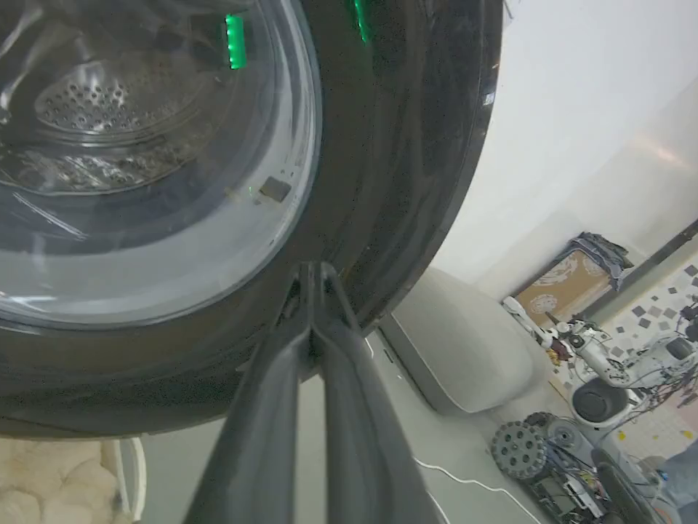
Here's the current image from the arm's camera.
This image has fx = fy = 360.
Could you figure out which of point (98, 503) and point (7, 498) is farther away?
Answer: point (98, 503)
Point (41, 482): less than 6.3 inches from camera?
Answer: no
Guess how far point (0, 483) is from the lens.
Answer: 12.0 inches
Checking: how far is point (30, 454) from my camera right now?
Answer: 12.9 inches
Camera distance of point (54, 472)?
Answer: 13.2 inches
the depth at point (105, 508)?
Answer: 13.8 inches
